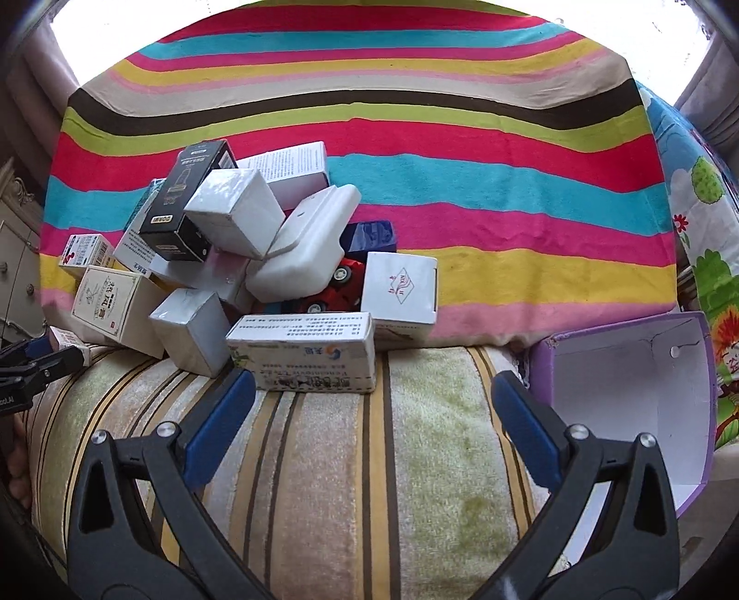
(1) Say how far pixel (220, 93) is from pixel (484, 101). Answer in mm.
Solution: Roughly 404 millimetres.
(2) Which would the camera see as farther away: pixel (366, 56) or pixel (446, 174)?
Solution: Pixel (366, 56).
(3) Give an estimate of the distance between pixel (398, 391) and pixel (446, 174). Answer in mm.
Solution: Roughly 198 millimetres.
(4) Compute the depth of pixel (398, 391) in camera coordinates. Answer in mm.
Solution: Roughly 135 millimetres.
(5) Calculate the distance from pixel (512, 315) to pixel (366, 56). Answer in mm.
Solution: Roughly 470 millimetres.
